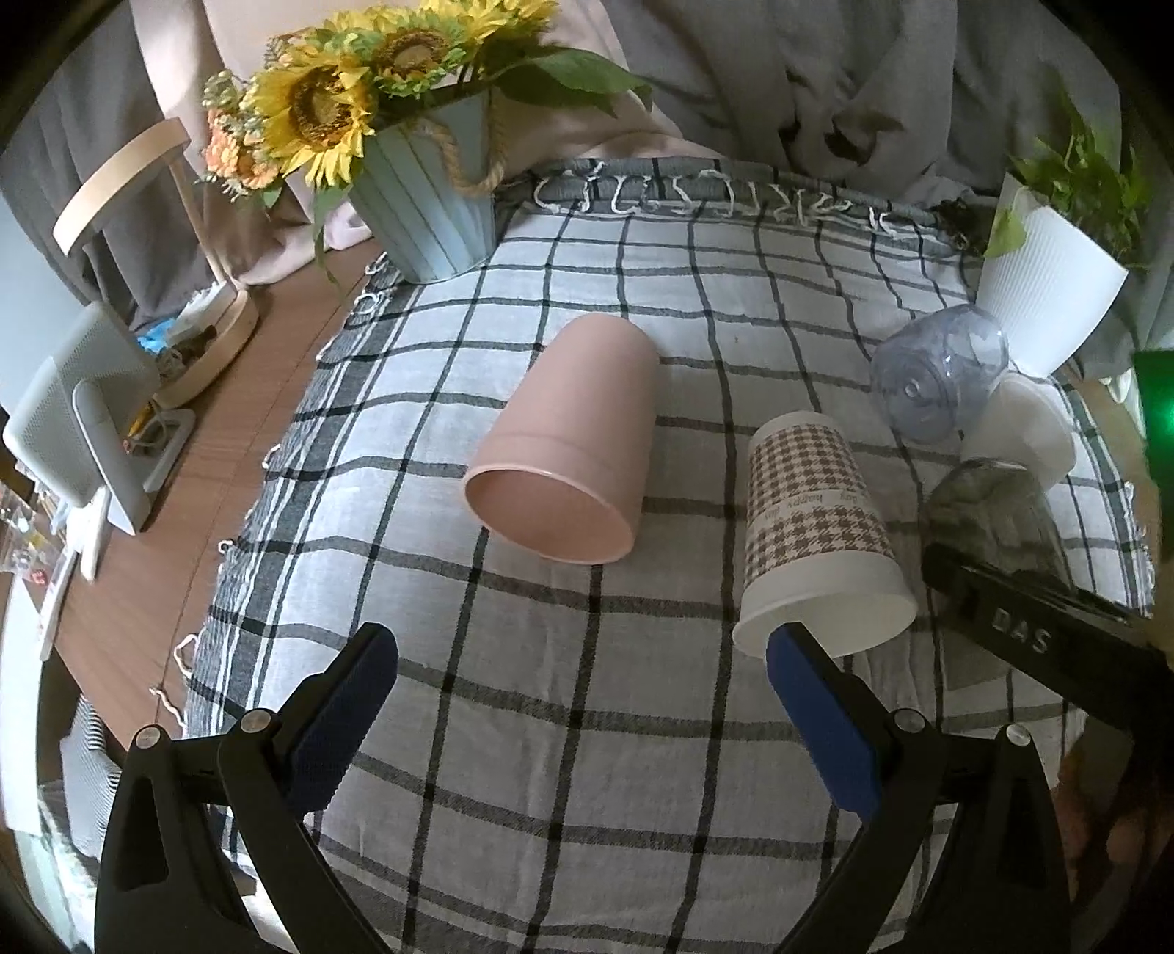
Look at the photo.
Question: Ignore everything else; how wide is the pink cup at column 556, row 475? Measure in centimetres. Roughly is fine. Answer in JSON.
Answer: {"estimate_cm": 6}

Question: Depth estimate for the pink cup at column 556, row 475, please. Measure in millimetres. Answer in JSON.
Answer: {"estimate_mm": 154}

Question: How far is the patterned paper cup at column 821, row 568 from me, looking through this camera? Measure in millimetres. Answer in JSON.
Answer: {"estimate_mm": 131}

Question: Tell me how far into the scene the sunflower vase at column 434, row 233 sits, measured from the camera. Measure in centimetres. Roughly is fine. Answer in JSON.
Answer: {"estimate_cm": 31}

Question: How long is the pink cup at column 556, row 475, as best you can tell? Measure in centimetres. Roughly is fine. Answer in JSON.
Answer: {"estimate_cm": 12}

